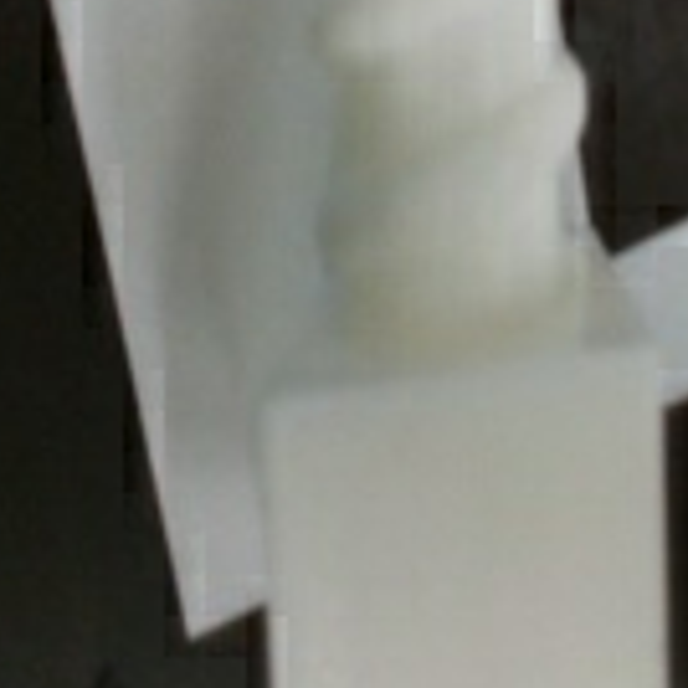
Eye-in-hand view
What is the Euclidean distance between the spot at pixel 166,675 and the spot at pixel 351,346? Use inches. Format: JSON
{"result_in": 2.0}
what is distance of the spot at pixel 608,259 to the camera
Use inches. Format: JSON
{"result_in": 3.5}
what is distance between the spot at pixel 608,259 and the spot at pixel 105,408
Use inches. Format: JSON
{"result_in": 2.3}
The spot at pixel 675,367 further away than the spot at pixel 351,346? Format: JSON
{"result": true}
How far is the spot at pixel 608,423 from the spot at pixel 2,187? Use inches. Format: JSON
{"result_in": 2.8}
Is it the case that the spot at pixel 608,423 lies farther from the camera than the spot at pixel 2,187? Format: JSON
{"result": false}
